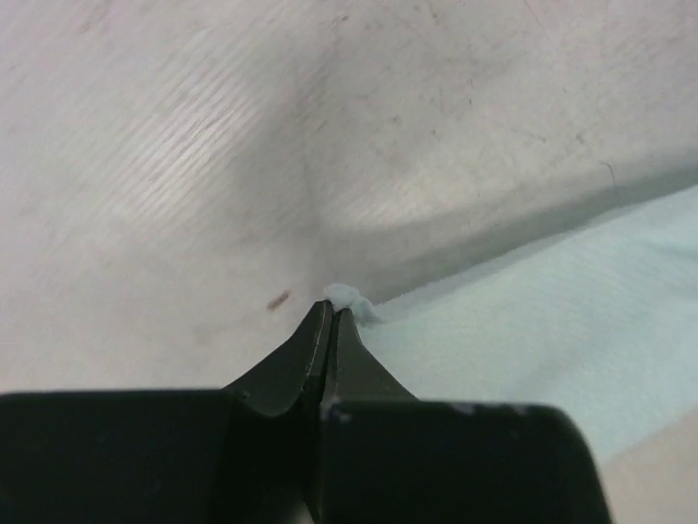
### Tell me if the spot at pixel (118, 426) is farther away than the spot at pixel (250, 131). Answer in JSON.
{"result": false}

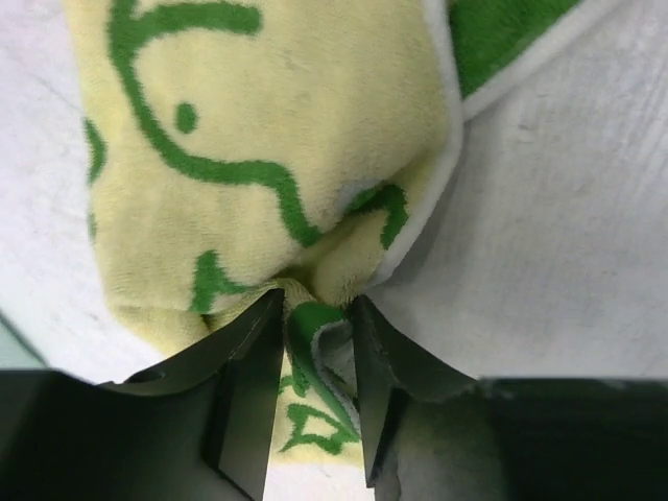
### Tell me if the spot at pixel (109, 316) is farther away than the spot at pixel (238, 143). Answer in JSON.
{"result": true}

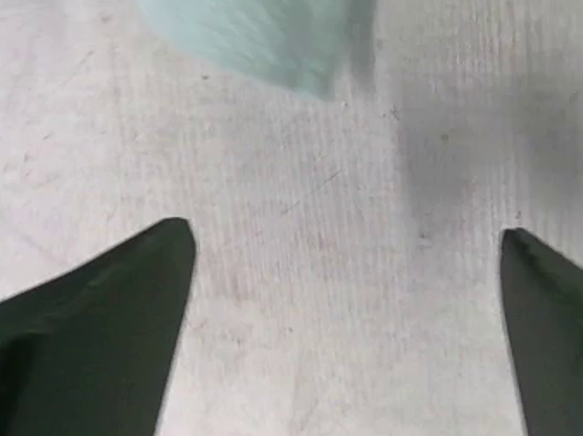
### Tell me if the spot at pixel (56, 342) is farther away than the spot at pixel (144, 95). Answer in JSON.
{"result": false}

